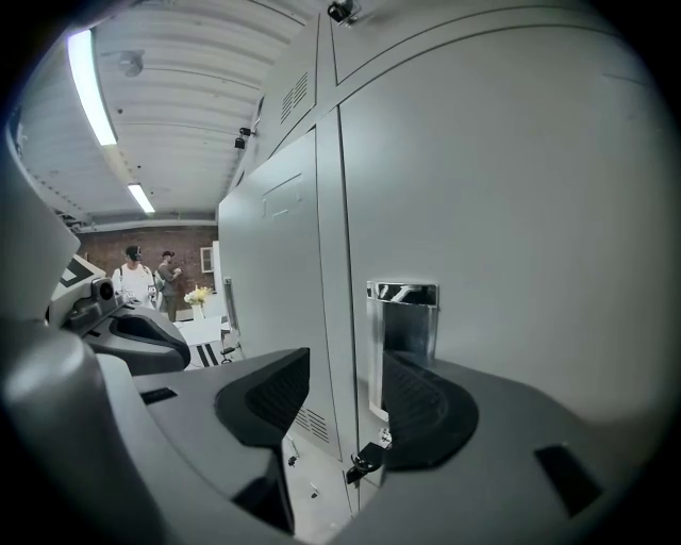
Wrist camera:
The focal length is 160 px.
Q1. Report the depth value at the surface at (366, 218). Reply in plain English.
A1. The surface at (366, 218) is at a depth of 9.3 cm.

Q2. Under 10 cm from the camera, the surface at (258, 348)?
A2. No.

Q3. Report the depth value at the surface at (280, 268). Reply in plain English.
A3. The surface at (280, 268) sits 16.3 cm from the camera.

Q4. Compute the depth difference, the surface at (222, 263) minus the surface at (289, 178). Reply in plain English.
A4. From the camera, the surface at (222, 263) is more distant than the surface at (289, 178) by 11.9 cm.

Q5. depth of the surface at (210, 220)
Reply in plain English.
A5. The range from the camera to the surface at (210, 220) is 353.2 cm.

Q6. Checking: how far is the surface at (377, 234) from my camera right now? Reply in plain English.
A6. From the viewpoint of this photo, the surface at (377, 234) is 8.9 cm away.

